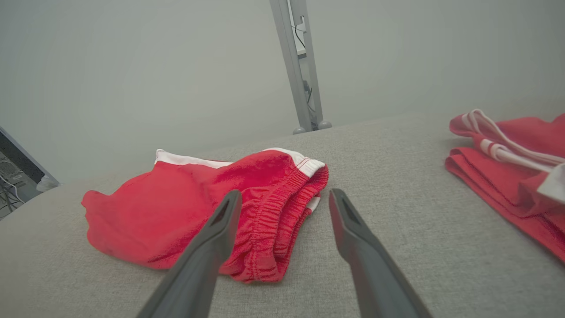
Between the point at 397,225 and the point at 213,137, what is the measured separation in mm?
606

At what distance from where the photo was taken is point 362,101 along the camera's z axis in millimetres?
587

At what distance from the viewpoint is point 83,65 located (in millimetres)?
556

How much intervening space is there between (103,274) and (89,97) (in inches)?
25.34

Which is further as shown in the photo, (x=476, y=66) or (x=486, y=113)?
(x=476, y=66)

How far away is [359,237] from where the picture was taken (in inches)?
3.06

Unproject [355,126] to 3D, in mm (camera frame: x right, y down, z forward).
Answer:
(109, -75, 332)

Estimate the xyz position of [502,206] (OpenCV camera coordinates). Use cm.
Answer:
(15.8, 2.2, 15.2)

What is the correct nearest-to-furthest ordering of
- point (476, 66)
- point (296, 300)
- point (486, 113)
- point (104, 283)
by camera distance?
point (296, 300) < point (104, 283) < point (486, 113) < point (476, 66)

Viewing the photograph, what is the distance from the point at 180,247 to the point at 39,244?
0.910 feet

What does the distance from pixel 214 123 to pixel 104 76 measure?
0.308 meters

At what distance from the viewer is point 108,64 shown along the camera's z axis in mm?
555

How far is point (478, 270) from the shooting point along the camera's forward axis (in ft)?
0.413

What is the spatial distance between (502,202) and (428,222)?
5.4cm

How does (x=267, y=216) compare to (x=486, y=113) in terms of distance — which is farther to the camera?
(x=486, y=113)

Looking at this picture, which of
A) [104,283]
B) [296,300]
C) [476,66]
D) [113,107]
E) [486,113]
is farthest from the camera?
[113,107]

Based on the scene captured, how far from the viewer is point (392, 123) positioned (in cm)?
30.6

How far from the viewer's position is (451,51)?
0.491 meters

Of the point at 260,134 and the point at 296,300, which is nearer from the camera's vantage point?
the point at 296,300

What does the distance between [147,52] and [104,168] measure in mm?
467

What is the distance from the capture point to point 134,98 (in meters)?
0.607

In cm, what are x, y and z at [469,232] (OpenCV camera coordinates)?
(12.7, 3.8, 14.6)

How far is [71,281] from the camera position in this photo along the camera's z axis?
20.8 centimetres
